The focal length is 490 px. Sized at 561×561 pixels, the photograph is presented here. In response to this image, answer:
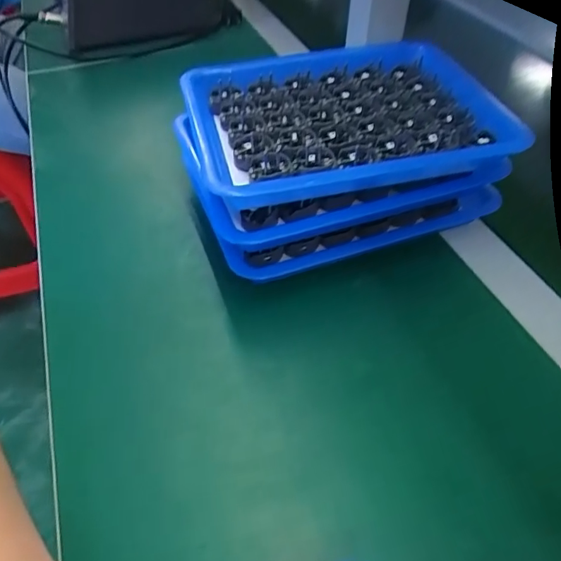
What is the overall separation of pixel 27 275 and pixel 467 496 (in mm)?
1191

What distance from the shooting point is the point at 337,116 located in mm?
363

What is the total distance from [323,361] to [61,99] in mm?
488

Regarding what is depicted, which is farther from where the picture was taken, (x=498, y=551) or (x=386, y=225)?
(x=386, y=225)

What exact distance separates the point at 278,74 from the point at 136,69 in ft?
1.179

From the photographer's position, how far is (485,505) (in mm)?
265

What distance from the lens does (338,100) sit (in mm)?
382

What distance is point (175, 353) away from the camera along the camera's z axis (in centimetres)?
30.2

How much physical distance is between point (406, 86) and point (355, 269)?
0.516 ft

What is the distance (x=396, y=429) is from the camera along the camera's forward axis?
0.292 meters

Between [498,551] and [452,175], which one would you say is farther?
[452,175]

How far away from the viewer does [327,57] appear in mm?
408

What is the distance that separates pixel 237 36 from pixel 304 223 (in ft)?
1.558

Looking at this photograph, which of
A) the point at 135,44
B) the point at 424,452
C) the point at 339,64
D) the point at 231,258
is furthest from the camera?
the point at 135,44

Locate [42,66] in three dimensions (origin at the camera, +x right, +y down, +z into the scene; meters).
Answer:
(-0.297, -0.267, 0.616)

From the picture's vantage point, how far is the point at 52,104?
0.597 meters

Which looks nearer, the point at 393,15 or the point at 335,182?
the point at 335,182

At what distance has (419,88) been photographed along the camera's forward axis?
1.290 ft

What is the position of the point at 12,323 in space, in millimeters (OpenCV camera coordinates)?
(-723, 117, 1330)

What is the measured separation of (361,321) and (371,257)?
2.26 inches

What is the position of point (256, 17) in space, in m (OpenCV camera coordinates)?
(-0.034, -0.376, 0.705)

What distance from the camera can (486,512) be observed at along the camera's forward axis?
26.3cm

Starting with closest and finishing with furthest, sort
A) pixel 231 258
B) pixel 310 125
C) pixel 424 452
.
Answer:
pixel 424 452, pixel 231 258, pixel 310 125
